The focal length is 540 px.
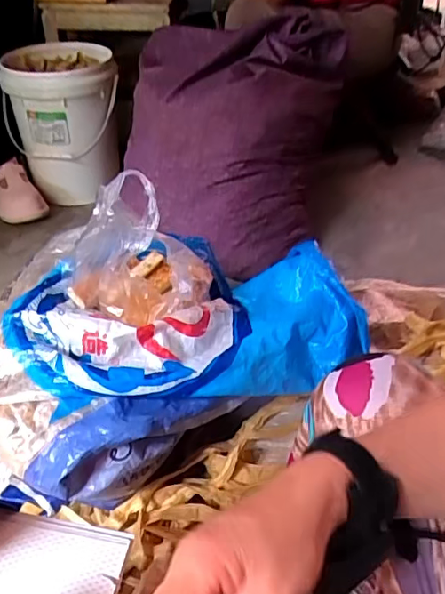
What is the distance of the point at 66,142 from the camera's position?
4.378 ft

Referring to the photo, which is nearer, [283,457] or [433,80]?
[283,457]

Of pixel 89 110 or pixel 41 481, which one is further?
pixel 89 110

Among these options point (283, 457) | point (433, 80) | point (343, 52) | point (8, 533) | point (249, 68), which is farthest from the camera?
point (433, 80)

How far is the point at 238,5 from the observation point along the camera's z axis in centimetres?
145.8

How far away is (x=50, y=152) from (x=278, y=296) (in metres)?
0.826

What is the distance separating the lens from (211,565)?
9.59 inches

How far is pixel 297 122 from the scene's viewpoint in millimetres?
1197

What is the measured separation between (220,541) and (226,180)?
3.185 feet

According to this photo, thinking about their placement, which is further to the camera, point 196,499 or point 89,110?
point 89,110

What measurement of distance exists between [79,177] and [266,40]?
0.559 meters

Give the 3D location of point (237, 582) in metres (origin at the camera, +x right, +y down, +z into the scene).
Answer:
(0.007, 0.136, 0.246)

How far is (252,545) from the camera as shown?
25.4 cm

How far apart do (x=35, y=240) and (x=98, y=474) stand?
795 mm

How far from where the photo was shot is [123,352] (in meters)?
0.688

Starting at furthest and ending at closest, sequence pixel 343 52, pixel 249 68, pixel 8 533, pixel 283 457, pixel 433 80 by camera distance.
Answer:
pixel 433 80, pixel 343 52, pixel 249 68, pixel 283 457, pixel 8 533

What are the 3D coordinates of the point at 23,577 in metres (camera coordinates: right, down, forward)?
(-0.134, 0.189, 0.343)

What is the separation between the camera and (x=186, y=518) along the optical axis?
72.1 cm

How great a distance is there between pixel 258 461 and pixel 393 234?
0.916 m

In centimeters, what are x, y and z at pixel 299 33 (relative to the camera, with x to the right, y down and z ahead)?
(15.9, -54.6, 119.5)

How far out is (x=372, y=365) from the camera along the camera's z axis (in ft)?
1.450

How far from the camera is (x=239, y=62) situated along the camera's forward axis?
1165 millimetres

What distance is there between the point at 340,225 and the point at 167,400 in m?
0.892
